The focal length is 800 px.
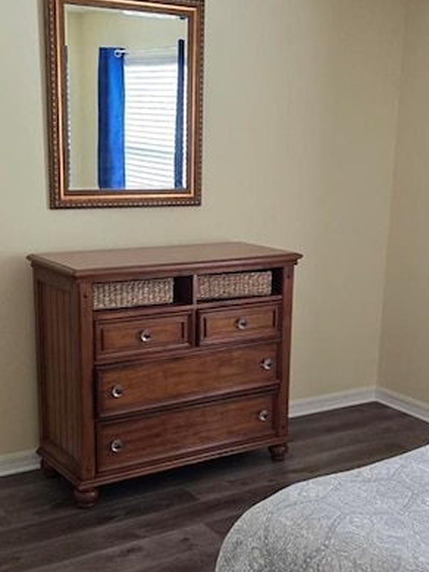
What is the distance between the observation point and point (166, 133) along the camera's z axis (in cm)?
357

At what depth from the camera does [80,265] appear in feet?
9.97

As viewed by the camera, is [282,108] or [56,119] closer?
[56,119]

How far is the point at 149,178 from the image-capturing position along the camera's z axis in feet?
11.7

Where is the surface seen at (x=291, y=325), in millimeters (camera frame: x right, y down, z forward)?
(360, 188, 3710)

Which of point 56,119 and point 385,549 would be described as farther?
point 56,119

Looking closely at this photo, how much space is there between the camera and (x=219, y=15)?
144 inches

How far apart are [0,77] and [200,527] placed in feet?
6.18

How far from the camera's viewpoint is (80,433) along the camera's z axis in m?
3.05

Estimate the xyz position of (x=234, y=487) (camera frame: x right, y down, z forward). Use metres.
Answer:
(0.08, 0.84, 3.29)

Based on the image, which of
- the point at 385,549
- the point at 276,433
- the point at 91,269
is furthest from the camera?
the point at 276,433

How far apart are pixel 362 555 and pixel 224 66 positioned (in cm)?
267

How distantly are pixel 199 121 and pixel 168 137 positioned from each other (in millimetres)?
168

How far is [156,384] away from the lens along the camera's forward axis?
3188 mm

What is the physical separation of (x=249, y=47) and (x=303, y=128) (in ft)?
1.56

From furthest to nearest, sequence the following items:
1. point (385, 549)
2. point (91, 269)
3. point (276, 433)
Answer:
point (276, 433) → point (91, 269) → point (385, 549)

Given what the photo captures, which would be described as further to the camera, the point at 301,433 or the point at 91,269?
the point at 301,433

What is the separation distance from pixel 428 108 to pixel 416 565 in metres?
3.06

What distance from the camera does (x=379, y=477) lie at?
1.86 m

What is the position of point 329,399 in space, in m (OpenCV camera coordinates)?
(0.63, 0.62, 4.34)

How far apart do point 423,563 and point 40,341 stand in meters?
2.24

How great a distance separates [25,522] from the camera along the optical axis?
296 centimetres

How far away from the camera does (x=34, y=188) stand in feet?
10.9
